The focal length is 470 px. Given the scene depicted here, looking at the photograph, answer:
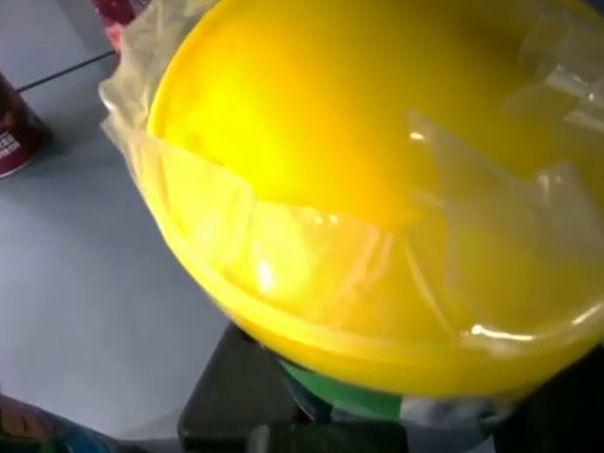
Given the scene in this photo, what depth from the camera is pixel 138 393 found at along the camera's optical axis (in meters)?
0.25

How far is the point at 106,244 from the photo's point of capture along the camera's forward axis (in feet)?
1.00

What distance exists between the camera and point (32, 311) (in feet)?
0.94

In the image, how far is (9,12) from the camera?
0.49m

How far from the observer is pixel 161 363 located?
10.07 inches

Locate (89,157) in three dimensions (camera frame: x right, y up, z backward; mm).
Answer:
(-152, 50, -354)

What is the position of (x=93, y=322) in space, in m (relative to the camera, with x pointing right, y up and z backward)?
(-0.116, -0.054, -0.276)

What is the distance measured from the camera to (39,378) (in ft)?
0.86

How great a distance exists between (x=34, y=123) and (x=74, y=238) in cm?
10.3

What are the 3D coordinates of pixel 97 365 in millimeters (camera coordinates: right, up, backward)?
(-107, -74, -261)

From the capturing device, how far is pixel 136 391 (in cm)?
25.0

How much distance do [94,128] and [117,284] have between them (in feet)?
0.47

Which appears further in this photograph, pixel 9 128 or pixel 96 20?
pixel 96 20

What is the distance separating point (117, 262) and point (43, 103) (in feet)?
0.59

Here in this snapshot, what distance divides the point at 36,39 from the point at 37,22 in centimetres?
3.0

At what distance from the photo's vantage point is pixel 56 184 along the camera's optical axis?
341 mm

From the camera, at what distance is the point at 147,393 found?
0.25 m

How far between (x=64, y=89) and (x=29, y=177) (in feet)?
0.31
